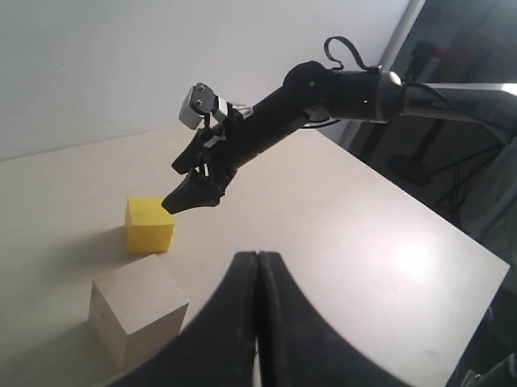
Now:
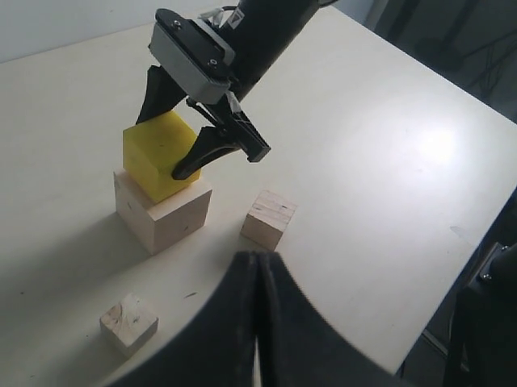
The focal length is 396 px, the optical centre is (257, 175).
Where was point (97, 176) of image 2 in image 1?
[73, 281]
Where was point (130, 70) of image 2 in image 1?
[121, 175]
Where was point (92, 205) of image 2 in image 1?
[64, 313]
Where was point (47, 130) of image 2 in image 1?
[30, 230]
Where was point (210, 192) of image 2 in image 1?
[186, 306]
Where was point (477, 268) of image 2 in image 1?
out of view
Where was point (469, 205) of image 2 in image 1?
[443, 327]
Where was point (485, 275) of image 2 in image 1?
out of view
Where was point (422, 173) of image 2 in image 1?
[396, 292]
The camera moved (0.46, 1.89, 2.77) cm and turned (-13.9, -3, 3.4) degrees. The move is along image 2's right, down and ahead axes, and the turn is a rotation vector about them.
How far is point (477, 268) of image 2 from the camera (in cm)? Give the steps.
In image 1: out of view, so can't triangulate
Estimated depth: about 54.3 cm
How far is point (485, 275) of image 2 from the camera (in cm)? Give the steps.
In image 1: out of view, so can't triangulate
Estimated depth: about 51.7 cm
